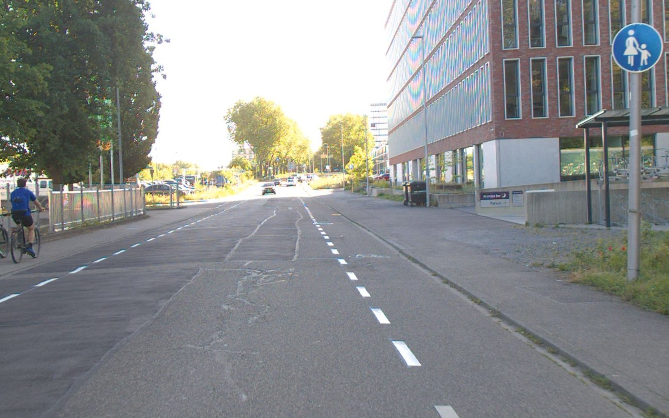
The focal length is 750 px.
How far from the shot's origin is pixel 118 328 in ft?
25.8

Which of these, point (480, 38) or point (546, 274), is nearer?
point (546, 274)

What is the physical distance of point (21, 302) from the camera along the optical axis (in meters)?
10.3

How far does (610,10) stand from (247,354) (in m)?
36.3

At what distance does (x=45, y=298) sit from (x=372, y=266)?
5.79m

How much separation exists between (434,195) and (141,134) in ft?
80.9

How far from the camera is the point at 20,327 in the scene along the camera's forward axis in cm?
832

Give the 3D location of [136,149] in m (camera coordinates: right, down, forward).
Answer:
(-13.83, -3.97, 51.85)

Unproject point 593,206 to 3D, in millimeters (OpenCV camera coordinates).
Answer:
(7887, -69, 23201)

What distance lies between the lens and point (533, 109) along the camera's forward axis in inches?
1759

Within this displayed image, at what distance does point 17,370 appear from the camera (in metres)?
6.16

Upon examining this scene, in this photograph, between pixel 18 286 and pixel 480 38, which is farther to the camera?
pixel 480 38

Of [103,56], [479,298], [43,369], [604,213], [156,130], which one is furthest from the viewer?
[156,130]

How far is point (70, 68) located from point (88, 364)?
20.5 metres

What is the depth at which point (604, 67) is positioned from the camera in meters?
38.4

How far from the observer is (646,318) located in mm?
8227

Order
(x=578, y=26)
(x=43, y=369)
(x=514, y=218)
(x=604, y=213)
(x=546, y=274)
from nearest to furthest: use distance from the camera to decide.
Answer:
(x=43, y=369)
(x=546, y=274)
(x=604, y=213)
(x=514, y=218)
(x=578, y=26)

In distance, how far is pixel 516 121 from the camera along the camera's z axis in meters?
38.4

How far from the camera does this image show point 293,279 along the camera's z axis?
11959 mm

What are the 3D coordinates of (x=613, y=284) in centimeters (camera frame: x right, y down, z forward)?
(370, 96, 1012)

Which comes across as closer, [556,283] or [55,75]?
[556,283]

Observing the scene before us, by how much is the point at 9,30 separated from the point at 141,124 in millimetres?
32778

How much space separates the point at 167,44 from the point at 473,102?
2069cm
